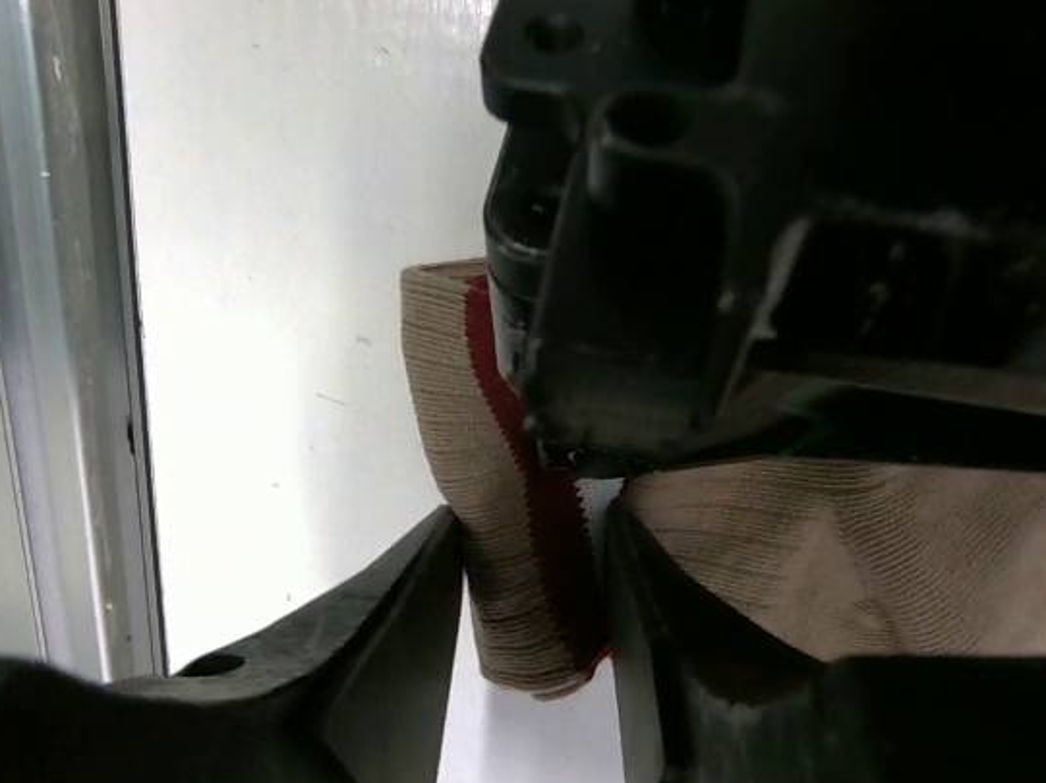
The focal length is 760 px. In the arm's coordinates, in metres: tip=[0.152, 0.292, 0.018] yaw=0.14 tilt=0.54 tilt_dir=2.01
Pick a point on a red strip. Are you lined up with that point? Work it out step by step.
Red strip: at (555, 509)
Spot straight below the gripper: (534, 521)
Offset right in the image: about 0.006 m
Offset up in the image: about 0.009 m
Image right, in the arm's axes = (cos(yaw), sin(yaw)) = (cos(0.14), sin(0.14)) = (0.990, 0.140)
Image up, in the arm's axes = (-sin(yaw), cos(yaw)) = (-0.140, 0.990)
Move = offset right * image right + offset up * image up = 0.006 * (0.990, 0.140) + 0.009 * (-0.140, 0.990) = (0.005, 0.010) m
Goal = tip + move = (0.152, 0.292) + (0.005, 0.010) = (0.157, 0.302) m
Distance to move = sqrt(0.005^2 + 0.010^2) = 0.011 m
Lined up (within 0.02 m)? 0.011 < 0.02, so yes
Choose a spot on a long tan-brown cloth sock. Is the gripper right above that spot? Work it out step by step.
Long tan-brown cloth sock: at (847, 557)
Spot straight below the gripper: (534, 521)
Offset right in the image: about 0.059 m
Offset up in the image: about 0.000 m
Image right, in the arm's axes = (cos(yaw), sin(yaw)) = (cos(0.14), sin(0.14)) = (0.990, 0.140)
Image up, in the arm's axes = (-sin(yaw), cos(yaw)) = (-0.140, 0.990)
Move = offset right * image right + offset up * image up = 0.059 * (0.990, 0.140) + 0.000 * (-0.140, 0.990) = (0.058, 0.008) m
Goal = tip + move = (0.152, 0.292) + (0.058, 0.008) = (0.210, 0.300) m
Distance to move = sqrt(0.058^2 + 0.008^2) = 0.059 m
Lined up (within 0.02 m)? 0.059 >= 0.02, so no
